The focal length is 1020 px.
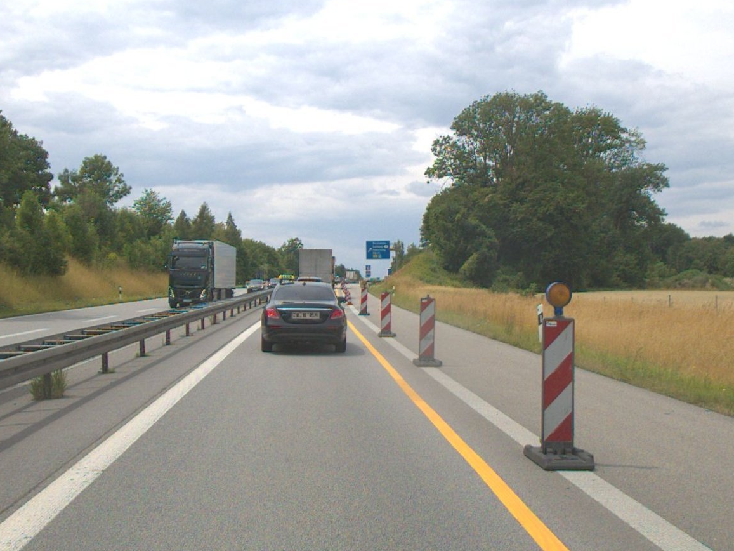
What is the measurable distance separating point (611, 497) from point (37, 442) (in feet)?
18.2

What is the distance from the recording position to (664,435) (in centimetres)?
1047

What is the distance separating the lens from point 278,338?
2036cm

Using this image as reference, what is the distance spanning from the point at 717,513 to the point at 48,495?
4.62 m

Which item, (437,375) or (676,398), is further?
(437,375)

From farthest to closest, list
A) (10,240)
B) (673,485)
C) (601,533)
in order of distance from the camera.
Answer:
(10,240) → (673,485) → (601,533)

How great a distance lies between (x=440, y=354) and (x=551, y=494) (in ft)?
45.3

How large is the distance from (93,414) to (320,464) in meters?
4.32

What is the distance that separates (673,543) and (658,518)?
0.60 meters

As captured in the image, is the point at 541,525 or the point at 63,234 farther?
the point at 63,234

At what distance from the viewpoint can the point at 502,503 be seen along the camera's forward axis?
713cm

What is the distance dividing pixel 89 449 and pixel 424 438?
3189mm

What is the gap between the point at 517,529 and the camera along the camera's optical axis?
6.41 m

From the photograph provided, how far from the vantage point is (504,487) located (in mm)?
7798

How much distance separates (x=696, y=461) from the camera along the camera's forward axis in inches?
355

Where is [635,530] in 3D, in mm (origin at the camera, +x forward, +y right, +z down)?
(6417, 1657, 1501)

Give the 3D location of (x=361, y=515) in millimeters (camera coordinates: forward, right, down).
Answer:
(6687, -33, 1494)

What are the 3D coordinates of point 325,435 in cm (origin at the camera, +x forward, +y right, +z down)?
(1017, -41, 151)

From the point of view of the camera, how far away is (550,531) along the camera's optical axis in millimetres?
6431

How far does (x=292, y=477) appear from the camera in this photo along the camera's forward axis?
802 centimetres

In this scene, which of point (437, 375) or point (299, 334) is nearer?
point (437, 375)

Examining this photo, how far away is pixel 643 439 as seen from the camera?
33.2 ft

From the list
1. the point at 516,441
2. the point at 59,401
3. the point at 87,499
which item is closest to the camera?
the point at 87,499
